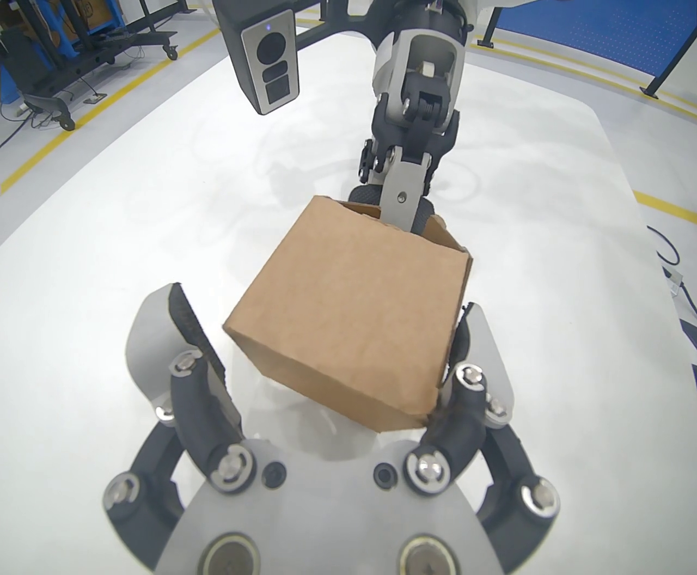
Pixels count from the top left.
From the lens, the surface at (470, 111) is about 34.8cm away.
The segment joining the surface at (115, 293) and the surface at (535, 198) has a length of 39.9cm.
The distance between the lens and the surface at (416, 308) is 11.5cm.
